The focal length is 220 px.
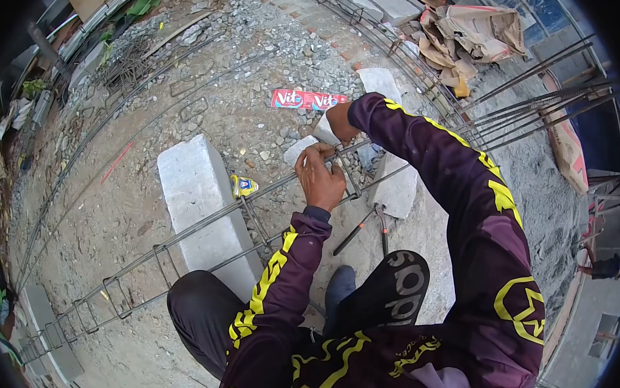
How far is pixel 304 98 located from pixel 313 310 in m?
0.723

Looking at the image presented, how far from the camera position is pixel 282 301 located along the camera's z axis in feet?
1.037

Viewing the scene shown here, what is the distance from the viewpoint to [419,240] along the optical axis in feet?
2.347

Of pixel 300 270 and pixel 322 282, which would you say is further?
pixel 322 282

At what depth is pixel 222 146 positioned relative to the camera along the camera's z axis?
697 millimetres

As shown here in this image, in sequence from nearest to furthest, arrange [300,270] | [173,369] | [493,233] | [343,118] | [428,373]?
[428,373] < [493,233] < [300,270] < [343,118] < [173,369]

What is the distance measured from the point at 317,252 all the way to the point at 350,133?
0.731ft

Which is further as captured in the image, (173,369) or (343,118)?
(173,369)

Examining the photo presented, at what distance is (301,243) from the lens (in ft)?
1.208

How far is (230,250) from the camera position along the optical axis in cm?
46.3

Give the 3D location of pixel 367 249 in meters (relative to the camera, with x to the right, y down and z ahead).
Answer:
(0.194, 0.184, 0.704)

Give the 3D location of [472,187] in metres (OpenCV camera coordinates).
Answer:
(0.207, -0.012, 0.224)

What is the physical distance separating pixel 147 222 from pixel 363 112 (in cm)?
77.0

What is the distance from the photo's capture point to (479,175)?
223 millimetres

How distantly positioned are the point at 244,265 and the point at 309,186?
0.757ft

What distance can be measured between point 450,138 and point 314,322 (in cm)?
65.7

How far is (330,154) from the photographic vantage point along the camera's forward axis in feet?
1.494

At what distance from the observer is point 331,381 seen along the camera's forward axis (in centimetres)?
19.2

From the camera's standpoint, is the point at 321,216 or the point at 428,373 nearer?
the point at 428,373

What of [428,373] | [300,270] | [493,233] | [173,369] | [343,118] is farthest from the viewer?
[173,369]

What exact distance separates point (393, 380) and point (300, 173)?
38.6 centimetres

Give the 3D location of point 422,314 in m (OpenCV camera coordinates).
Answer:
(0.465, 0.484, 0.717)

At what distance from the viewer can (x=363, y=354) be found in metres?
0.238
